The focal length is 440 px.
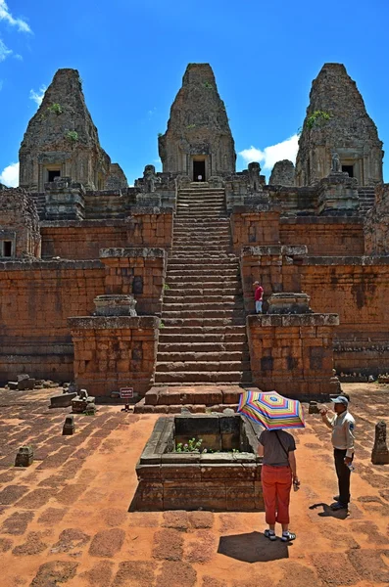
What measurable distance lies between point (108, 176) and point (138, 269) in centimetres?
2806

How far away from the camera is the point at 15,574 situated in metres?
3.02

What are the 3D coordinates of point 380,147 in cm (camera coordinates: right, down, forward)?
(1185, -932, 2777)

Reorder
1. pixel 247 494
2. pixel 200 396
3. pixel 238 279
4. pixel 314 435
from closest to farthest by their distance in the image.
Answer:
pixel 247 494 → pixel 314 435 → pixel 200 396 → pixel 238 279

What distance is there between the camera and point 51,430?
6398 mm

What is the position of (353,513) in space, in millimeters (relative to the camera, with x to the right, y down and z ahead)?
(1427, 1978, 3922)

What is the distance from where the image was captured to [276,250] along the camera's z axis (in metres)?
10.0

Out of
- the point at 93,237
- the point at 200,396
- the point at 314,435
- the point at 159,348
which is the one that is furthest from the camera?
the point at 93,237

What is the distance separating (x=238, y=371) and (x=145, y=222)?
626 cm

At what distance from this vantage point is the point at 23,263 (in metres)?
11.0

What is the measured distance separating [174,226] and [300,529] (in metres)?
11.4

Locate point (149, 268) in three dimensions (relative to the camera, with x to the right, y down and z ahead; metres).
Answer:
(-1.04, -0.58, 10.10)

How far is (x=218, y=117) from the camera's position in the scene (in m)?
31.0

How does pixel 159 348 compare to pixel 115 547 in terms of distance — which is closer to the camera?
pixel 115 547

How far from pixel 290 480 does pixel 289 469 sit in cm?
9

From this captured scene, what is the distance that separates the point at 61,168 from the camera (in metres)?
28.7

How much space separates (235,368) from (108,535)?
528cm

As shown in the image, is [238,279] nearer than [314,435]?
No

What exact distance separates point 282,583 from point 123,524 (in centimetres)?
143

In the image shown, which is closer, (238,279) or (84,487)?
(84,487)

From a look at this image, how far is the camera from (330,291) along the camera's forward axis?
1112cm

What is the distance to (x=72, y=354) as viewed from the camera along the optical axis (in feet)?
34.9

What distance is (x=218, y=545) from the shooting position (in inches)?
133
